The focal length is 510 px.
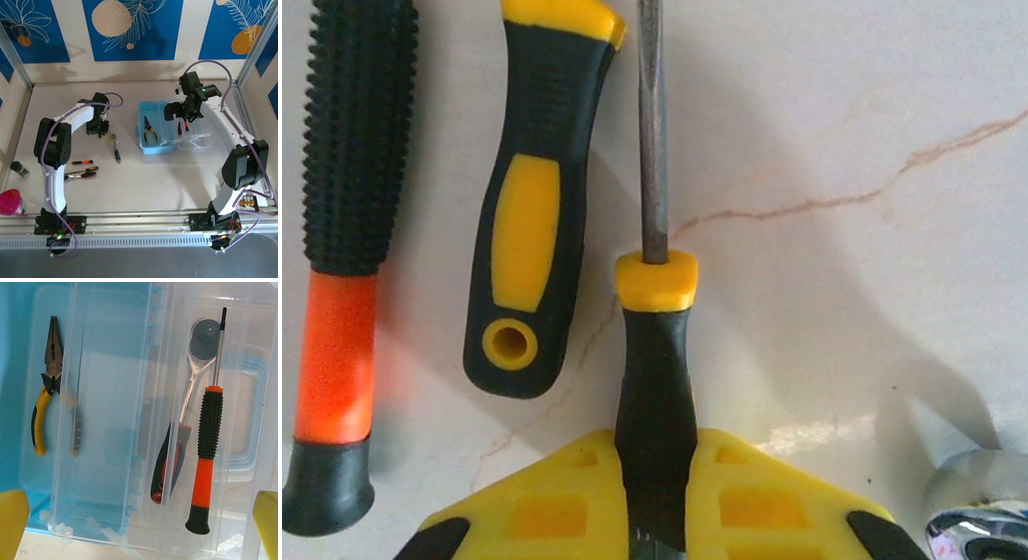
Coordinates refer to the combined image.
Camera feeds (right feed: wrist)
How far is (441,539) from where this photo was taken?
59 mm

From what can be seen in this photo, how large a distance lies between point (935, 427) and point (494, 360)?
0.082 metres

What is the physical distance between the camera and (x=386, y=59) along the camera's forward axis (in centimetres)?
6.8

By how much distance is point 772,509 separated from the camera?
7.1 centimetres

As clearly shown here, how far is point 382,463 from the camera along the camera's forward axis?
0.328ft

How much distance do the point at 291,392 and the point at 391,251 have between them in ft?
0.121

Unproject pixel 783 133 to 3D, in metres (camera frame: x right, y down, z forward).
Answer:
(0.020, -0.023, 0.080)

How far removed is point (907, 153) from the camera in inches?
3.18

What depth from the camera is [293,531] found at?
0.285ft

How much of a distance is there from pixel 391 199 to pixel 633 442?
2.13 inches

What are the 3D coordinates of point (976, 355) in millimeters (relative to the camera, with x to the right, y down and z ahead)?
(58, 14, 92)

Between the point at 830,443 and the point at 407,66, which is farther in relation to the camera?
the point at 830,443

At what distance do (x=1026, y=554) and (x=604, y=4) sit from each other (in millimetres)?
105

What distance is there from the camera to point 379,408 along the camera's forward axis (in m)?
0.096

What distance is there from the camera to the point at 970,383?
93mm
